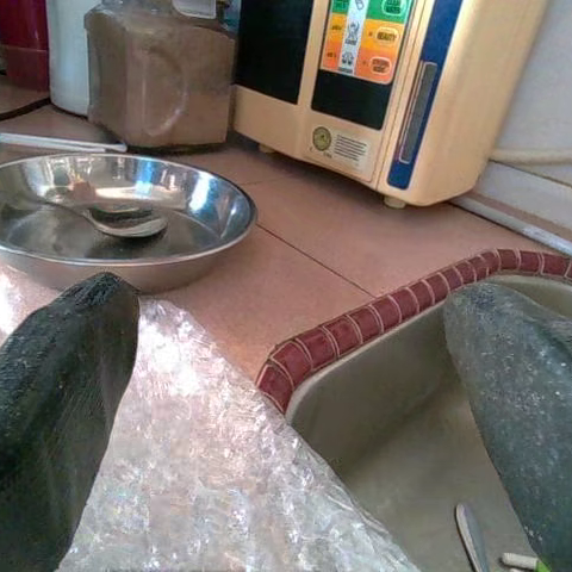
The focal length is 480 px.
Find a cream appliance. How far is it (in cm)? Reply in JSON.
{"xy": [386, 92], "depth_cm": 34.3}
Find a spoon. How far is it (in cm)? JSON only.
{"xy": [116, 219], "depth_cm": 29.0}
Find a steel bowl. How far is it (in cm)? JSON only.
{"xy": [42, 238], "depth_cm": 27.4}
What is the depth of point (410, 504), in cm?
33.2
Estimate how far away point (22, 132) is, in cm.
44.9
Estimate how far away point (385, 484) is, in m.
0.34
